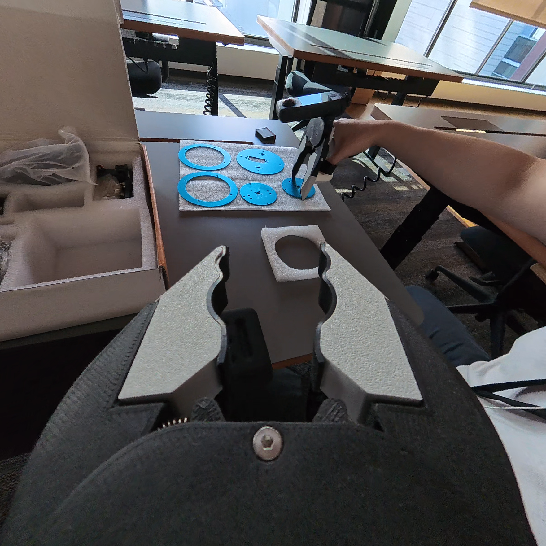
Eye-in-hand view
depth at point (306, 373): 17.5in
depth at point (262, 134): 27.8in
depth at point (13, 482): 27.7in
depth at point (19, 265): 10.8in
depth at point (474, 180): 16.0in
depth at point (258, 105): 104.6in
